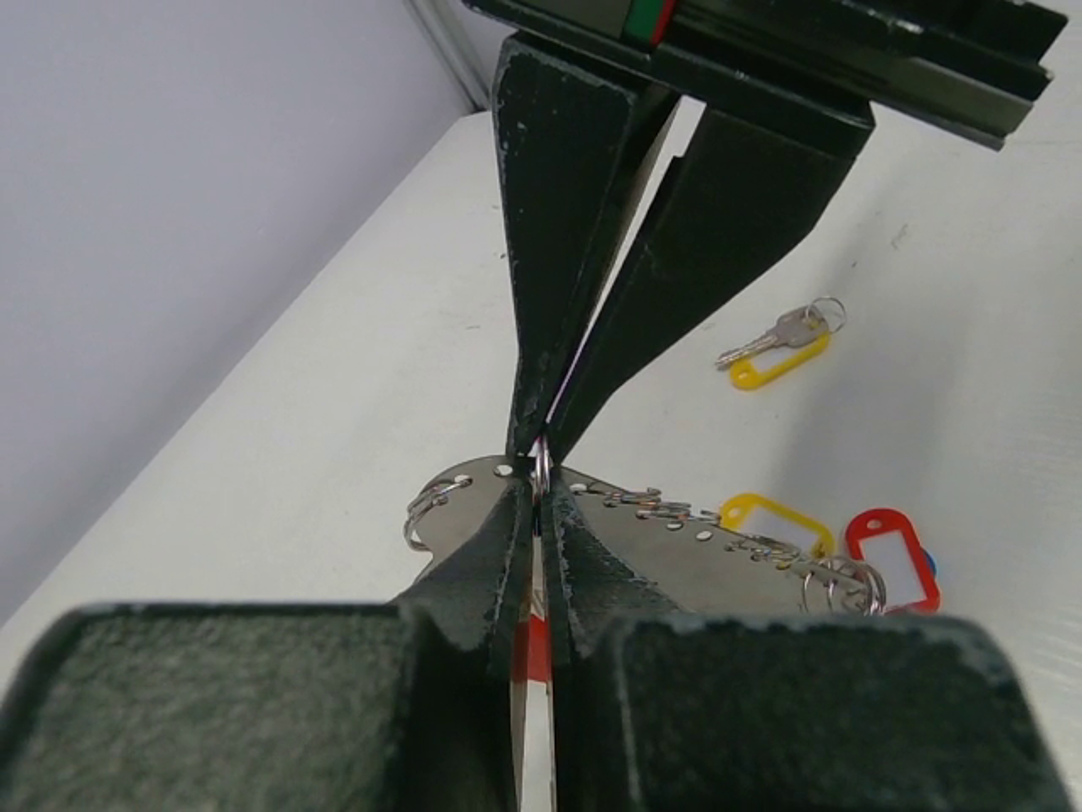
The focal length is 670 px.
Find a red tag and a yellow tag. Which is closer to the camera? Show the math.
Red tag: pixel (881, 537), depth ≈ 23.4 cm
Yellow tag: pixel (753, 515), depth ≈ 26.5 cm
Compare the depths: 23.4 < 26.5
Answer: red tag
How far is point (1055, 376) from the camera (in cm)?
23.8
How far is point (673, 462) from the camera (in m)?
0.301
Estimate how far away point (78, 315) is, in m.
0.564
